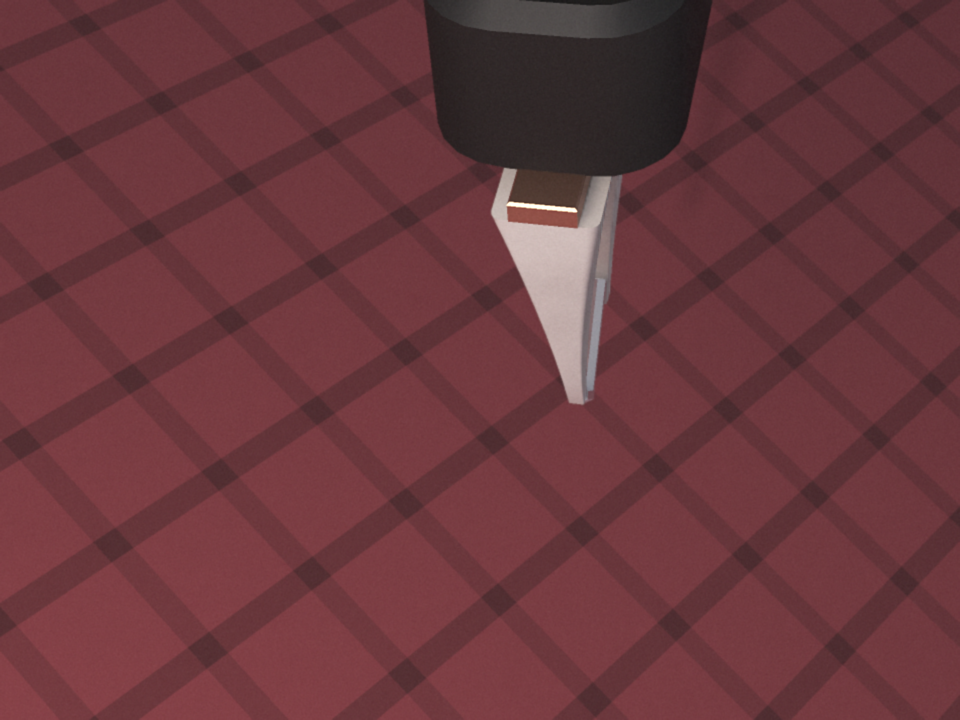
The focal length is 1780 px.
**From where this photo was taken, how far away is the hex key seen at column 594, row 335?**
49.2 cm

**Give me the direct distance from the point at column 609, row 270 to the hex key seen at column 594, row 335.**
1.9 cm

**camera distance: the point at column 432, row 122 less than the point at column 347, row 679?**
no

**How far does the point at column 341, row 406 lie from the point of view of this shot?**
59.8 cm

